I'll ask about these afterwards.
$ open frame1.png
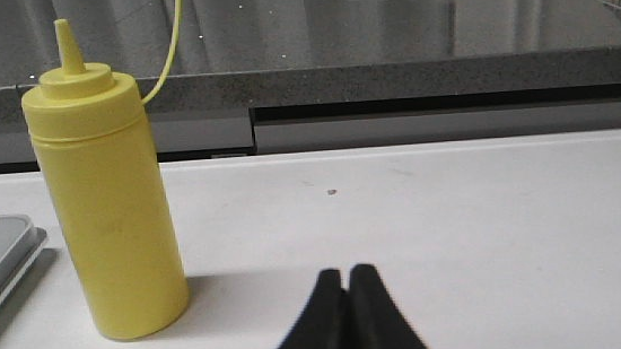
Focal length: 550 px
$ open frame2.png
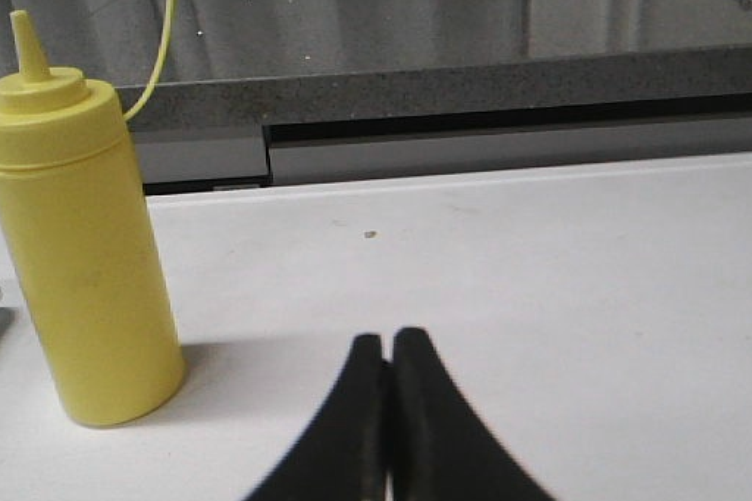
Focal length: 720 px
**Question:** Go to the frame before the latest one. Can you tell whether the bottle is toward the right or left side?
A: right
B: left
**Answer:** B

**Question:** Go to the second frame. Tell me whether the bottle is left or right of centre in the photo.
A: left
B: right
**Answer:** A

